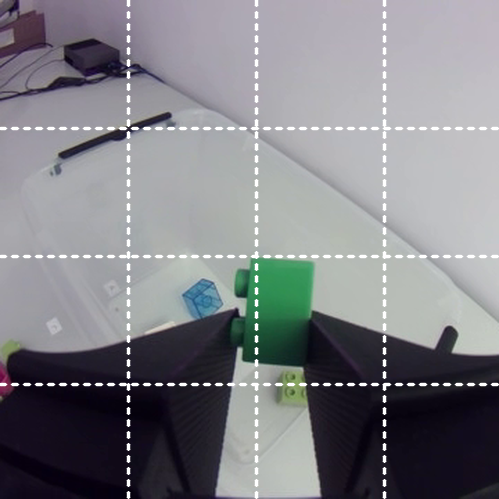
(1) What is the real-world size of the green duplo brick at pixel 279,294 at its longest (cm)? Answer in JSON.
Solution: {"result_cm": 3.2}
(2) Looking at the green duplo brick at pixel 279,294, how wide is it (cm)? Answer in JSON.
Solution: {"result_cm": 1.9}
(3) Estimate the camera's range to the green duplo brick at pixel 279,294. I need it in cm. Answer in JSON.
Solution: {"result_cm": 9.3}
